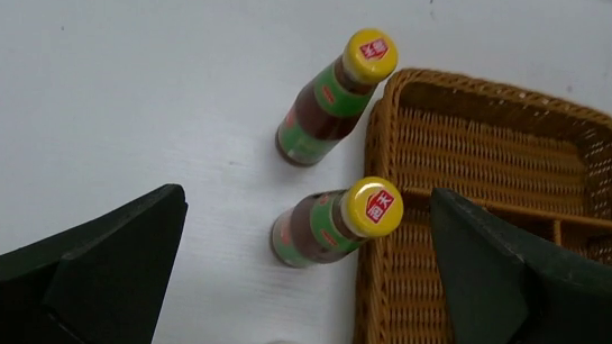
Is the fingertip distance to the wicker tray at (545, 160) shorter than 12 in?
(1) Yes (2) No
(2) No
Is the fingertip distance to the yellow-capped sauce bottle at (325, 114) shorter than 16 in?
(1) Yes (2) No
(1) Yes
